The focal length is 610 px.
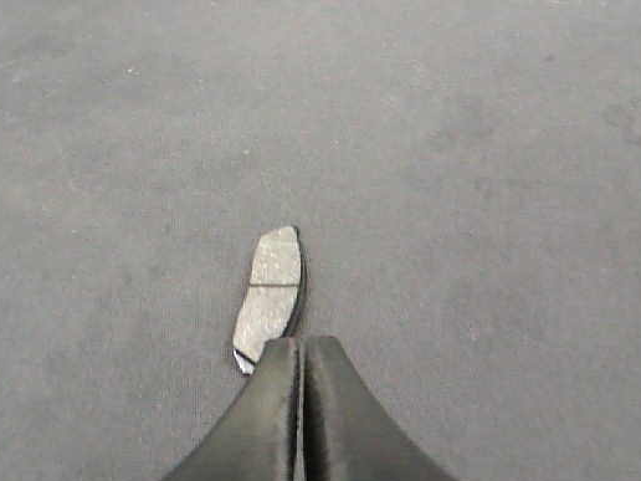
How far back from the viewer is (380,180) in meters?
0.435

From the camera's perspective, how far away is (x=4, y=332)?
0.401m

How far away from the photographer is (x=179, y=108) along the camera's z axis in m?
0.525

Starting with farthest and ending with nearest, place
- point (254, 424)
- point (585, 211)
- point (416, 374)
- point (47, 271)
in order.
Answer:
point (47, 271) > point (585, 211) > point (416, 374) > point (254, 424)

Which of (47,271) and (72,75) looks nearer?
(47,271)

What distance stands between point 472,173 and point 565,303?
115 mm

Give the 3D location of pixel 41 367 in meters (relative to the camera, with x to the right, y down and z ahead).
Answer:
(-0.173, 0.079, 0.380)

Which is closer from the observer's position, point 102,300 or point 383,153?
point 102,300

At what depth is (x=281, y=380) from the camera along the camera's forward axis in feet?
0.320

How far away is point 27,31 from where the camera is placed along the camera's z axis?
651mm

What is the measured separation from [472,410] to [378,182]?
17.5cm

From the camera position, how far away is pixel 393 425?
0.275ft

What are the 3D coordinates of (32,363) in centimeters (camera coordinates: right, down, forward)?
(-18.0, 7.7, 38.3)

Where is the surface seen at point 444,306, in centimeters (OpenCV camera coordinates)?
(7.2, 3.9, 36.3)

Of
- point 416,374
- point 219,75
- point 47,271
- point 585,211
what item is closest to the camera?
point 416,374

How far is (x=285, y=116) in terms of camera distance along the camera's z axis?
49.7cm

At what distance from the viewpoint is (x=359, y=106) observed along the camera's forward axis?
0.491m

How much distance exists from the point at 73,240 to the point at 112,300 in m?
0.070

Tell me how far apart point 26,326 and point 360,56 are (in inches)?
13.47

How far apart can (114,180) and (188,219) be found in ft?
0.274

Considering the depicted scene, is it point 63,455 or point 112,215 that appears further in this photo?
point 112,215

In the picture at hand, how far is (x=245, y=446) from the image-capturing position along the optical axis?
7.8 centimetres

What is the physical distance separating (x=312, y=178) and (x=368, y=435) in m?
0.372
